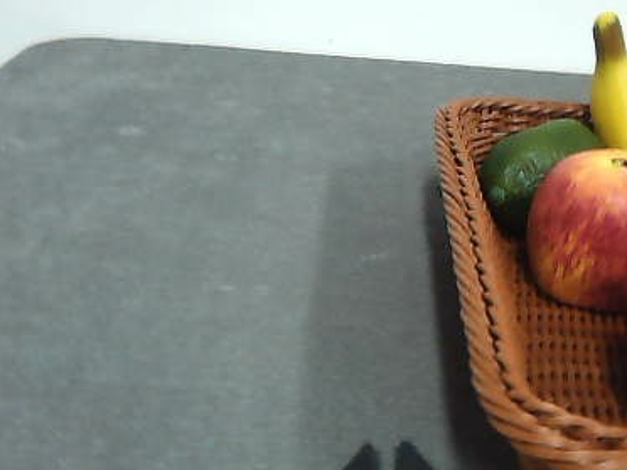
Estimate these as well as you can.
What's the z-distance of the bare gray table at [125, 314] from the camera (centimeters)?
35.4 cm
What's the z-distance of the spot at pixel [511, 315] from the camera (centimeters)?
33.0 cm
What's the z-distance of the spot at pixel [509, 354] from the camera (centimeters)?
23.3 cm
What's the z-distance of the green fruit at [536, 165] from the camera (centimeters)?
37.9 cm
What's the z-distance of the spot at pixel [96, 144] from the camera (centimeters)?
51.8 cm
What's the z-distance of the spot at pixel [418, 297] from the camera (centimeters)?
37.4 cm
